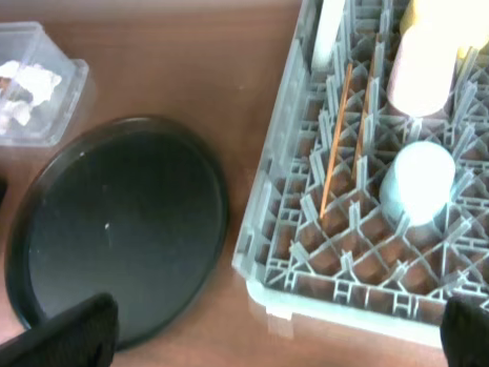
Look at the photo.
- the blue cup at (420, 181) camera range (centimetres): 33.5
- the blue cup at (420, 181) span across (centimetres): 7.5
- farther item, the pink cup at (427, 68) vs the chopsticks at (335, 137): chopsticks
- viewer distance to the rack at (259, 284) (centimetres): 40.6
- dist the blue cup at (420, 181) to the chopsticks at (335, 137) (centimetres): 15.8
